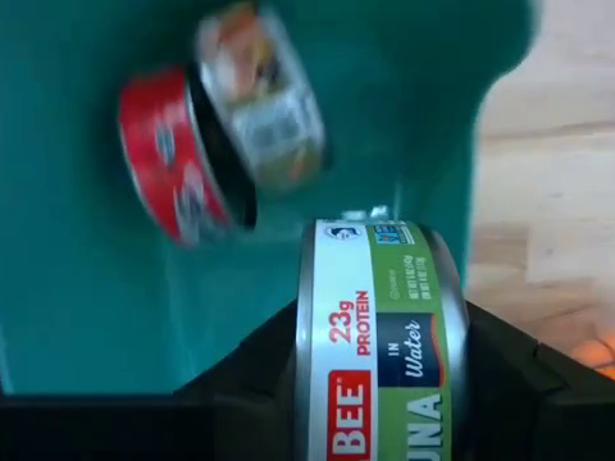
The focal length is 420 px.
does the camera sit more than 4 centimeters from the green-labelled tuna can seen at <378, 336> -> yes
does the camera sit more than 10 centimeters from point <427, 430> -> no
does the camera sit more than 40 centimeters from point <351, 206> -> no
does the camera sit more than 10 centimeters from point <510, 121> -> yes
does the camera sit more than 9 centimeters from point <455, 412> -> no
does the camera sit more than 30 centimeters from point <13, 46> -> no
